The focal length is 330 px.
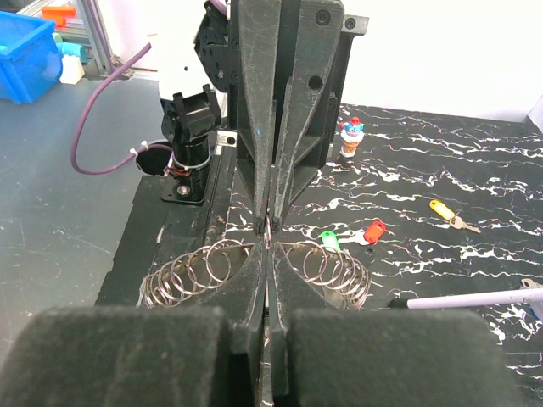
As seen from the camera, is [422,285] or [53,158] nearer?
[422,285]

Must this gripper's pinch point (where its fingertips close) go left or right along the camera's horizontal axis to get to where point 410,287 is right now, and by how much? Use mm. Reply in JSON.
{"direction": "right", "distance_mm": 202}

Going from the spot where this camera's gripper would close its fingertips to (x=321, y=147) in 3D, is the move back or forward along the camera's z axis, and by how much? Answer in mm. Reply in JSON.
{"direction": "forward", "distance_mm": 66}

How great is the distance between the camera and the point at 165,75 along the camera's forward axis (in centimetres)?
45.2

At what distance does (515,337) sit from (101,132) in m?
0.758

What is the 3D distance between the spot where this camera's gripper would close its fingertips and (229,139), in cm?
10.6

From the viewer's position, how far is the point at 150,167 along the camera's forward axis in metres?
0.590

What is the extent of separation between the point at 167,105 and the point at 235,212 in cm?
19.2

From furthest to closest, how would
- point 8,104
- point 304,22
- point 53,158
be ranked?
point 8,104 → point 53,158 → point 304,22

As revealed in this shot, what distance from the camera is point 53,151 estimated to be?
1.949 ft

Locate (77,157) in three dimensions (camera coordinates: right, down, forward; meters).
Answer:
(-0.348, -0.089, 0.590)

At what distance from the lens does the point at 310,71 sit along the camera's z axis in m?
0.171

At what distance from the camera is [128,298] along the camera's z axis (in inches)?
16.96

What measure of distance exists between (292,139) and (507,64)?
2.732ft

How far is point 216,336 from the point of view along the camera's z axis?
3.4 cm

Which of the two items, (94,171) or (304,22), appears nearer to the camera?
(304,22)

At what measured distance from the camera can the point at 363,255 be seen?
19.99 inches

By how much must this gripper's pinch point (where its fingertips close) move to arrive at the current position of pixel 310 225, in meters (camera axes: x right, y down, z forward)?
(0.063, 0.011, 0.387)

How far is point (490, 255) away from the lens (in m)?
0.531

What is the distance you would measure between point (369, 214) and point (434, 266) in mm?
128

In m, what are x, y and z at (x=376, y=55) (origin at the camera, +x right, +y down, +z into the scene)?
(0.232, -0.337, 0.735)

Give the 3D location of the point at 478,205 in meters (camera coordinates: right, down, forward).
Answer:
(0.378, -0.002, 0.602)

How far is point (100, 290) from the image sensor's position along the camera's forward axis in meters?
0.435

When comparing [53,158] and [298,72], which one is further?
[53,158]

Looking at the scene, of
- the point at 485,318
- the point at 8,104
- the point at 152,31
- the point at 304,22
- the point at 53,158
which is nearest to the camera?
the point at 304,22

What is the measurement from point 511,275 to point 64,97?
89.8 centimetres

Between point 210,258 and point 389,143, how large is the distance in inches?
17.68
